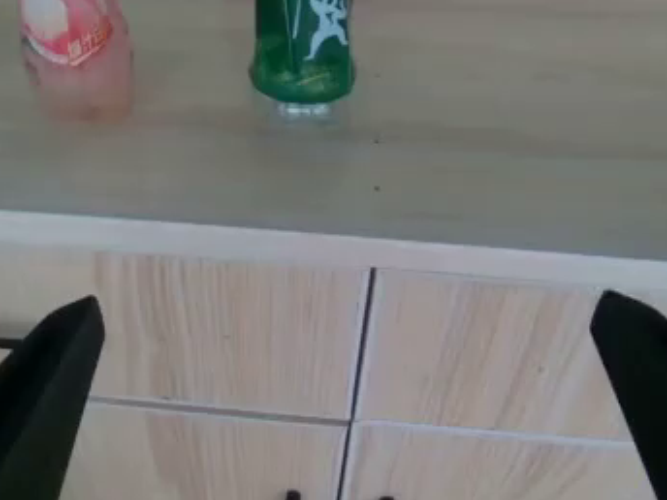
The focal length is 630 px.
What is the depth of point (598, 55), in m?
0.520
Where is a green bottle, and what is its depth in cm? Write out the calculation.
Position in the image: (301, 72)
Opposite edges: (256, 48), (349, 48)
Span in pixels = 349 - 256 = 93 px
True span ≈ 5.7 cm
Depth = focal length * true span / span in pixels = 630 * 5.7 / 93 = 38.6 cm
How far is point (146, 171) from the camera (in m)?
0.375
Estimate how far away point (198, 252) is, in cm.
34.5
